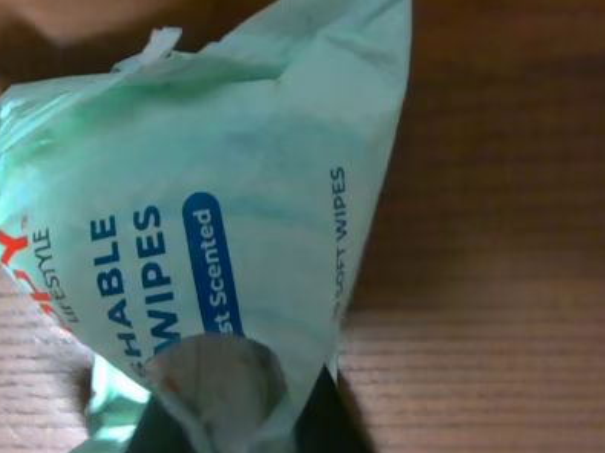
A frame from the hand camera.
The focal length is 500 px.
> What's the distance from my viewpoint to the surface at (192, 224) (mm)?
75 mm
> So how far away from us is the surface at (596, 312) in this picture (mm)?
111 mm
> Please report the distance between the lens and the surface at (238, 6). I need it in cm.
8.5 cm
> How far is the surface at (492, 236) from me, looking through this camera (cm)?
10.3 cm
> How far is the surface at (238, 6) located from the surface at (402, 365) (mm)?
79 mm
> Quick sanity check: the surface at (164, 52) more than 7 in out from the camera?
no
